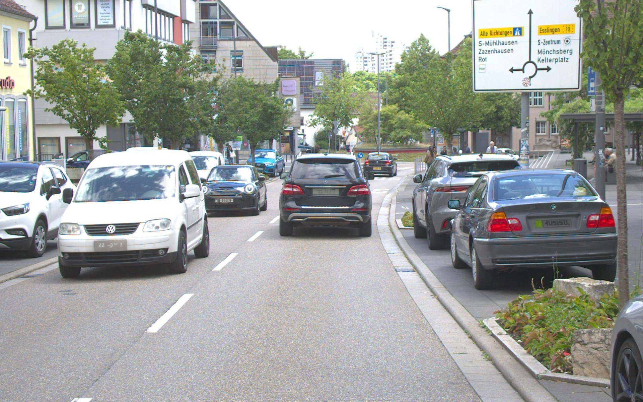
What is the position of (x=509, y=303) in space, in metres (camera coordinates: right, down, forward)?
(2.13, 1.18, 12.85)

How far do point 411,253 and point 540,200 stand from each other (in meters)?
6.88

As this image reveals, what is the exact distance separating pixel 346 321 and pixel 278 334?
109cm

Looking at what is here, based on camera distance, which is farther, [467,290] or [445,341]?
[467,290]

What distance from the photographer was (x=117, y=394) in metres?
7.91

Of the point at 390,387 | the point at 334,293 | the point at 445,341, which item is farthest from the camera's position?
the point at 334,293

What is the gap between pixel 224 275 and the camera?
15938mm

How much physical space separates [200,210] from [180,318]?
566 cm

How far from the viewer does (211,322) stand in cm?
1142

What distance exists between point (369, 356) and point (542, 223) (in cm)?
396

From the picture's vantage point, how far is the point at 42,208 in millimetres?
19567

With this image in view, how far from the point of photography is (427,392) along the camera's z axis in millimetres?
8043

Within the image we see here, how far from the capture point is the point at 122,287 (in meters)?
14.7

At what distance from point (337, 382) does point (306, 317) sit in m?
3.38

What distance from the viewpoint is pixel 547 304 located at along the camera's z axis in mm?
11242

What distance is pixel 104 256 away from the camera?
16.1m

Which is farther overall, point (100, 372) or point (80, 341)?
point (80, 341)

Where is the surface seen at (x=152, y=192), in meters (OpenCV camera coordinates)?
(-2.77, -0.07, 19.13)

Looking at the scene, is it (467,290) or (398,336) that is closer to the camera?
(398,336)

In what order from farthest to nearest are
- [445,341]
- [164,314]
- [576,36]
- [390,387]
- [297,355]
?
[576,36] > [164,314] > [445,341] > [297,355] > [390,387]

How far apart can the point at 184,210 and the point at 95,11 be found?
51.2m

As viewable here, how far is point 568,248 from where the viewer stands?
42.8ft

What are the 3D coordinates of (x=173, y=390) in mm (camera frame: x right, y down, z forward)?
(-1028, 1350, 8078)
